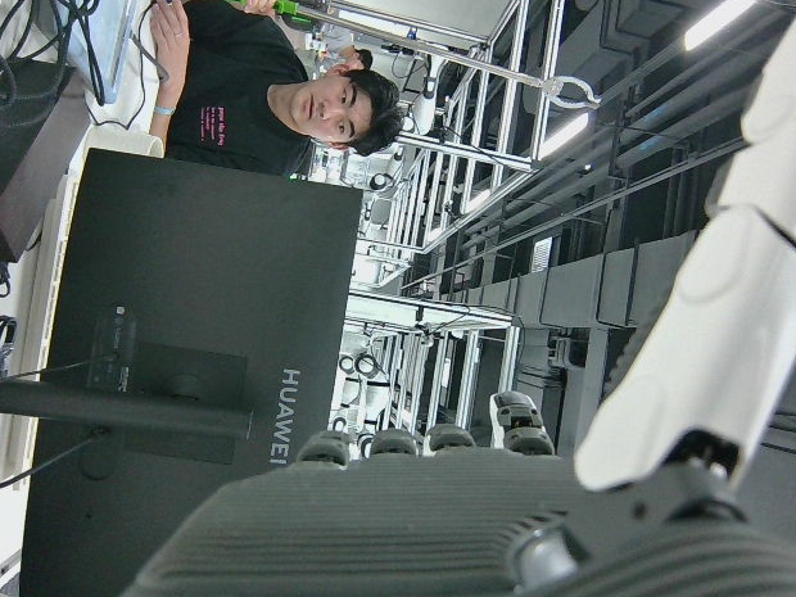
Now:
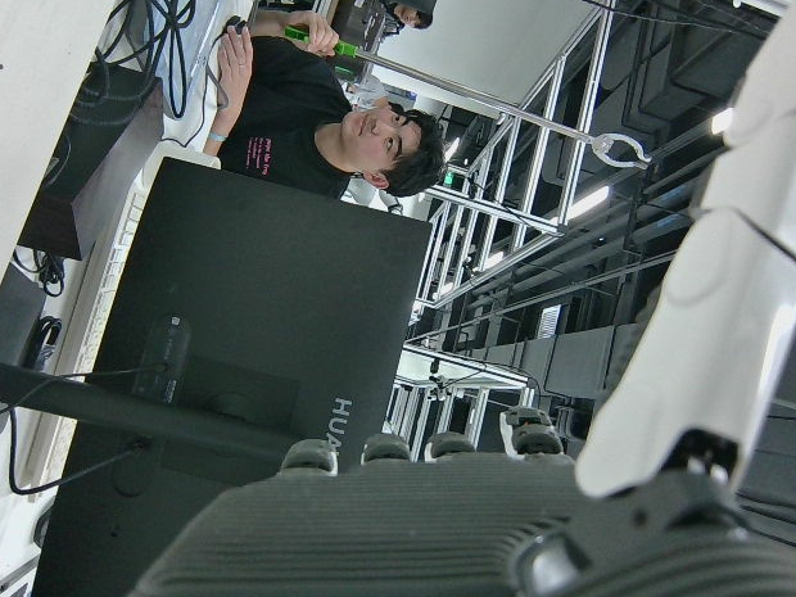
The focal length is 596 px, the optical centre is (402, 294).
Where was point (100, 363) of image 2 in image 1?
[52, 359]
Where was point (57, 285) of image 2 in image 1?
[3, 286]
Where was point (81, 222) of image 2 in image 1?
[8, 227]
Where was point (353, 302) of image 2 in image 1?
[292, 275]
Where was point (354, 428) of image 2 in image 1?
[305, 395]
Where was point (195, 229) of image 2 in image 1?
[129, 218]
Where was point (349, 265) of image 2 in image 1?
[284, 239]
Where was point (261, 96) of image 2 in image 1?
[207, 62]
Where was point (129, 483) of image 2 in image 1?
[96, 468]
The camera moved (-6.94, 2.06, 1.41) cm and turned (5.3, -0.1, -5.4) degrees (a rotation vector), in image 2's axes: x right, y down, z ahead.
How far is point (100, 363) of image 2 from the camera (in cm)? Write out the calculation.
Same point in image 1: (52, 359)
Lens distortion: small
Without the rotation = (52, 359) rotated by (-5.3, 0.1, 5.4) degrees = (42, 382)
Parallax in x = 42 - 100 = -58 px
Pixels from centre = 42 - 402 = -360 px
Depth = (focal length * move right - pixels from centre * move ahead) / parallax = (596 * (-6.94) - (-360) * 1.41) / (-58) = (-4136.24 - (-507.6)) / (-58) = -3628.64 / (-58) = 62.6 cm
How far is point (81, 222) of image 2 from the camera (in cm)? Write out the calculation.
Same point in image 1: (8, 227)
Lens distortion: small
Without the rotation = (8, 227) rotated by (-5.3, 0.1, 5.4) degrees = (18, 246)
Parallax in x = 18 - 81 = -63 px
Pixels from centre = 18 - 402 = -384 px
Depth = (focal length * move right - pixels from centre * move ahead) / parallax = (596 * (-6.94) - (-384) * 1.41) / (-63) = (-4136.24 - (-541.44)) / (-63) = -3594.8 / (-63) = 57.1 cm
